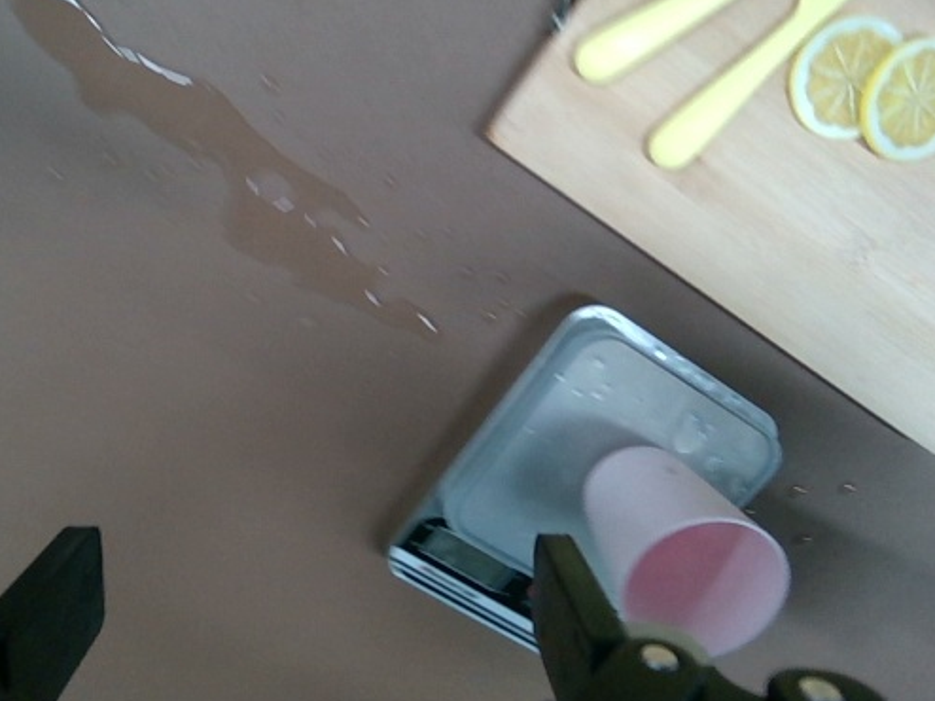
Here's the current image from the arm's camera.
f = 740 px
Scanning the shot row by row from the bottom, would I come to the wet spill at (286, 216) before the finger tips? no
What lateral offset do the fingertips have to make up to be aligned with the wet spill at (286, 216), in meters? left 0.033
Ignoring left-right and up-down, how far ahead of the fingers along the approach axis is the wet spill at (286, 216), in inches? 9.4
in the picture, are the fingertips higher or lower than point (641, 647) higher
